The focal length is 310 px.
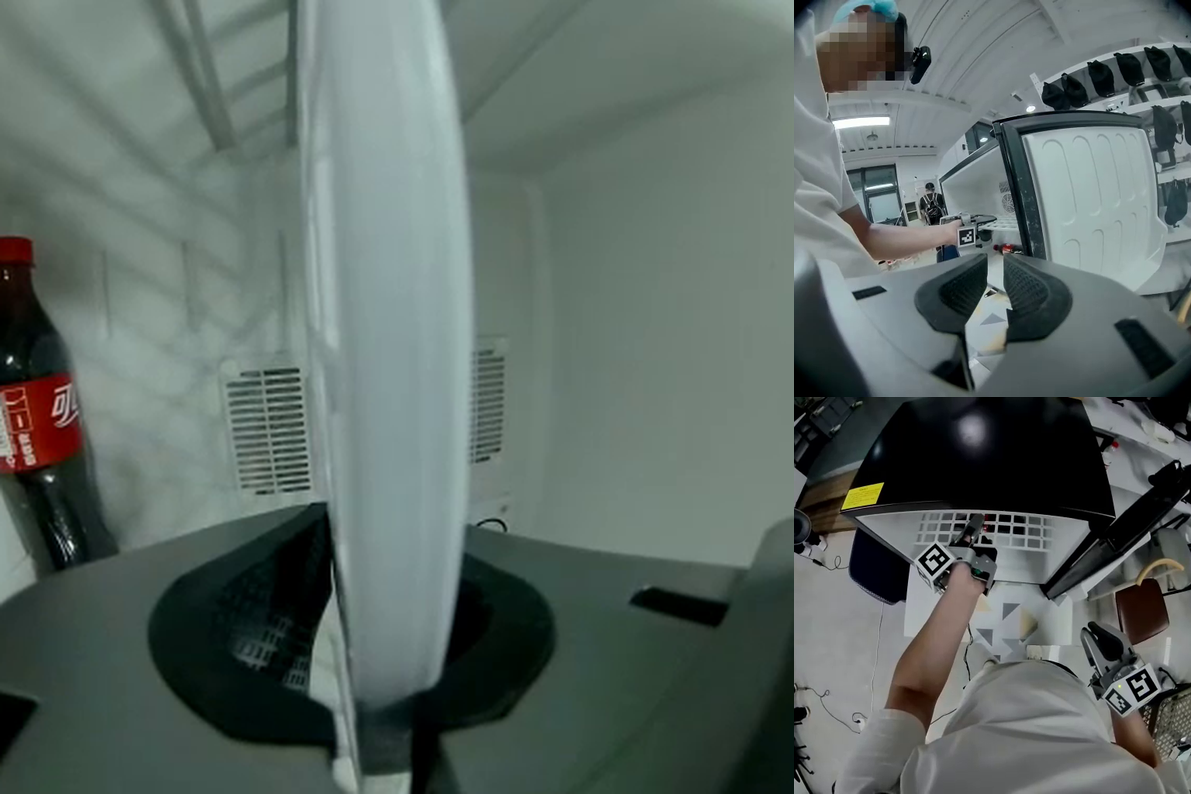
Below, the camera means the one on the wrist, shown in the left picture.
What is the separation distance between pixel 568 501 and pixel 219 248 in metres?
0.29

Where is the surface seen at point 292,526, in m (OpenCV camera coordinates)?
(-0.029, 0.039, 0.087)

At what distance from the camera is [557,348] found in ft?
0.73

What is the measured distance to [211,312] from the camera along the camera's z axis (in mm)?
159

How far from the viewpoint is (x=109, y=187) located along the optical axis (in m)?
0.11

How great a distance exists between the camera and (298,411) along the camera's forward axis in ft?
0.62

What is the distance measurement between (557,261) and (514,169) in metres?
0.07

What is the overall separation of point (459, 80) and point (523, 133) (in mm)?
60

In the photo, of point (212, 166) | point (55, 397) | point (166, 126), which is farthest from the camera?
point (212, 166)

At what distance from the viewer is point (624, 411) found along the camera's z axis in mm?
178

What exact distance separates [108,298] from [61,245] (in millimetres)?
48

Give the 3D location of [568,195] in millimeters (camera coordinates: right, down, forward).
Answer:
(119, -128, 177)

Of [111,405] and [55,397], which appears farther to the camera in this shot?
[111,405]

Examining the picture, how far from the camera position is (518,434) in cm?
25.0

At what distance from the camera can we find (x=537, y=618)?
5.1 centimetres

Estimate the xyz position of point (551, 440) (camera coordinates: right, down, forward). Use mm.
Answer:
(120, 35, 242)

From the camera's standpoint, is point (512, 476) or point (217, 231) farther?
point (512, 476)

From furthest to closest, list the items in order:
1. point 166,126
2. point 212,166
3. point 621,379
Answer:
1. point 621,379
2. point 212,166
3. point 166,126

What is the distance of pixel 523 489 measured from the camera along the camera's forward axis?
0.869ft

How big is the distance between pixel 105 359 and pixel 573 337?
0.993ft

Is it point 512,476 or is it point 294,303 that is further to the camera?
point 512,476

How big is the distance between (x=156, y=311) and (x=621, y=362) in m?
0.28

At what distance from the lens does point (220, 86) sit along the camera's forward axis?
0.07 meters
